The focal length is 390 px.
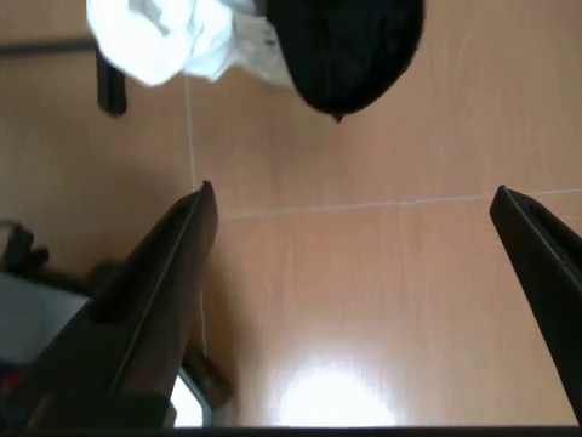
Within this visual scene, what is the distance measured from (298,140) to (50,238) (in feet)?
1.640

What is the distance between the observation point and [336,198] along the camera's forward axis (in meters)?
0.729

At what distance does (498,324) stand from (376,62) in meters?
0.551

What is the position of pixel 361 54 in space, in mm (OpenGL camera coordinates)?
(76, 176, -416)

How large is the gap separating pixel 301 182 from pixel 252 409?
1.406ft

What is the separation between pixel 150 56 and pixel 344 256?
45.1cm

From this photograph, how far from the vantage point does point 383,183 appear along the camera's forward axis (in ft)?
2.368

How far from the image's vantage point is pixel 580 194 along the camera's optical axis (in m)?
0.691

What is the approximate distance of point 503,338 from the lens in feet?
2.300

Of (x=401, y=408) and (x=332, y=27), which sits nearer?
(x=332, y=27)

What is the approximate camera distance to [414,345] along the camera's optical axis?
2.341 feet

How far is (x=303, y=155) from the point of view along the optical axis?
735 millimetres

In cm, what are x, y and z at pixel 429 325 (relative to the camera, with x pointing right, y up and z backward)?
(25.8, -20.0, -71.2)

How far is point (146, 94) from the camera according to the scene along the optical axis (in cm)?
76.3

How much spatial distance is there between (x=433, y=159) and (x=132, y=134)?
0.563 meters

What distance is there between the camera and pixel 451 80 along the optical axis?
71.3cm

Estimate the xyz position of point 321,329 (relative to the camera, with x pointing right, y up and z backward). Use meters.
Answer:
(0.058, -0.206, -0.727)

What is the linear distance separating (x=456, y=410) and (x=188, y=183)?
654 millimetres

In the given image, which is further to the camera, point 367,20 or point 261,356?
point 261,356

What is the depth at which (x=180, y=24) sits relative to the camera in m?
0.420

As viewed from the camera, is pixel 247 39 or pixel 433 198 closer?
pixel 247 39
